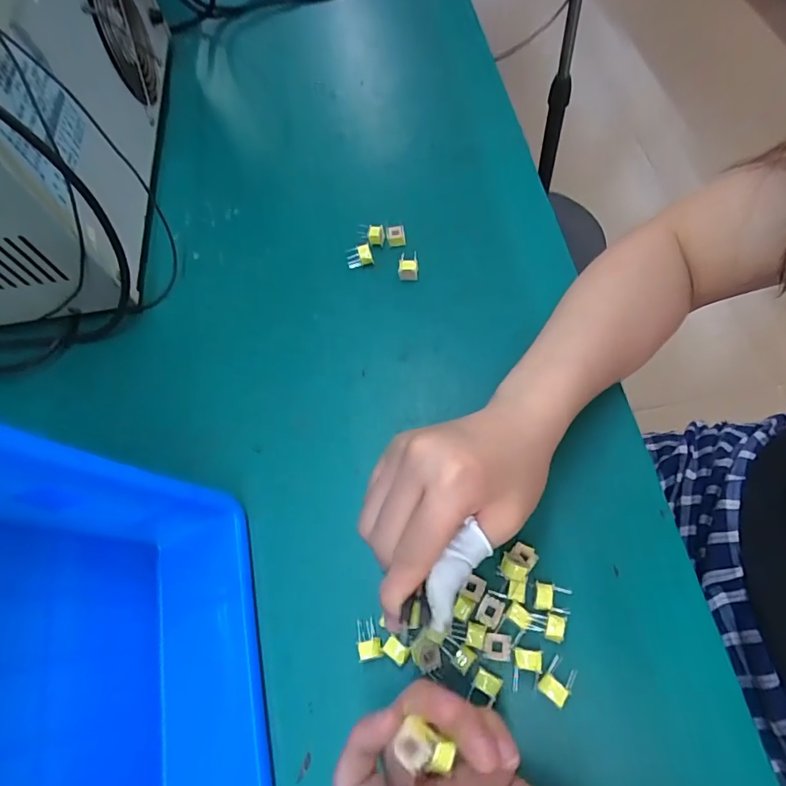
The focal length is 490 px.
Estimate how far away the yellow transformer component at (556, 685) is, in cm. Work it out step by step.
Edges: (573, 670), (550, 702)
Actual size ≈ 2.3 cm
Apparent size = √((573 - 550)² + (702 - 670)²) = 39 px
Distance = focal length · actual size / apparent size = 490 · 2.3 / 39 = 28.9 cm
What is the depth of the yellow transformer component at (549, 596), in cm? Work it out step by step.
Edges: (534, 594), (571, 594)
Actual size ≈ 2.3 cm
Apparent size = 571 - 534 = 37 px
Distance = focal length · actual size / apparent size = 490 · 2.3 / 37 = 30.5 cm
